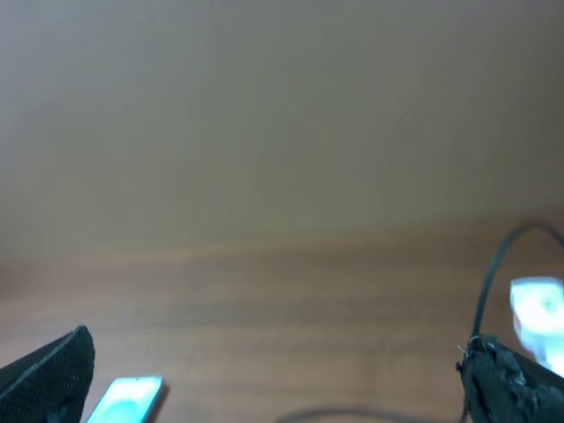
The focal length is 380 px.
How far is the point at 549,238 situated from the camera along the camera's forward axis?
52.8 cm

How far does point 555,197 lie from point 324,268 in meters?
0.371

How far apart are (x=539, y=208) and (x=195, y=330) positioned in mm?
550

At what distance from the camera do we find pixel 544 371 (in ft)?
0.238

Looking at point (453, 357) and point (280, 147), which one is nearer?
point (453, 357)

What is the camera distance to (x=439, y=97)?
55.6cm

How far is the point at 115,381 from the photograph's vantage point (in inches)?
17.78

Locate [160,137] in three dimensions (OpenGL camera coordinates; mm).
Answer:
(-213, 129, -668)

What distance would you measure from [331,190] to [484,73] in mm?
279

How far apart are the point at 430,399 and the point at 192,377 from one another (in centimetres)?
25.1

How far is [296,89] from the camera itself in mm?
589

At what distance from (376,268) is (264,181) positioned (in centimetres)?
24.3

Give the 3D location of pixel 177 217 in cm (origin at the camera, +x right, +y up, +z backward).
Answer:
(-19.9, -1.2, -73.4)

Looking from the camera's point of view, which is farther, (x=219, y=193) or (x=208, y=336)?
(x=219, y=193)

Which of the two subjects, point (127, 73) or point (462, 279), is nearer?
point (462, 279)

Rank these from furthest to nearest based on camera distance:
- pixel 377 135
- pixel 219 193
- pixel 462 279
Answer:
pixel 219 193 → pixel 377 135 → pixel 462 279

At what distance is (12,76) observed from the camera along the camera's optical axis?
2.201 feet

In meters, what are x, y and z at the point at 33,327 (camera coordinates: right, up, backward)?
(-0.395, -0.186, -0.603)

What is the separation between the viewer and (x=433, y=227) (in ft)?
2.037

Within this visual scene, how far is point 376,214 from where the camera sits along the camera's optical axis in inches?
25.70

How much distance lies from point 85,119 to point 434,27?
588 mm

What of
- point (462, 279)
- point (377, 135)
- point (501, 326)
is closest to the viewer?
point (501, 326)

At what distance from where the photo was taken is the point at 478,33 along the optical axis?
0.512 metres
